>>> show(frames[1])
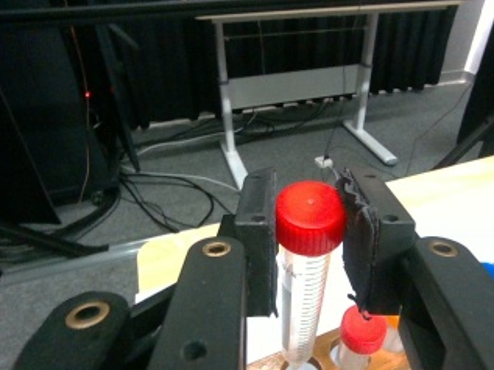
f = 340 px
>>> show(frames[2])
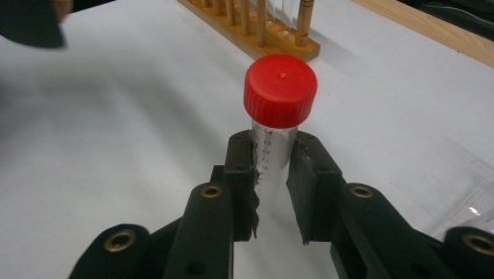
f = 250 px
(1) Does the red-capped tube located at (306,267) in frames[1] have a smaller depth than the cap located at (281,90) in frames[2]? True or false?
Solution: false
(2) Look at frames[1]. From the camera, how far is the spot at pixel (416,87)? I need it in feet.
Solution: ~7.9 feet
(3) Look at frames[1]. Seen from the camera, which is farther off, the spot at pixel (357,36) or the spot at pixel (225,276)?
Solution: the spot at pixel (357,36)
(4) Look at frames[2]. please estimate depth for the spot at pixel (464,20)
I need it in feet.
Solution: ~4.7 feet
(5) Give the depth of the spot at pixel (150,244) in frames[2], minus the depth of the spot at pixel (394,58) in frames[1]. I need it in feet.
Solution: -7.1 feet
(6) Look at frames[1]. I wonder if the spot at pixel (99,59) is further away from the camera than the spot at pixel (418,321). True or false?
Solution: true
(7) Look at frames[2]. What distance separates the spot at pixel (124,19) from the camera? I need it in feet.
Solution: ~1.2 feet
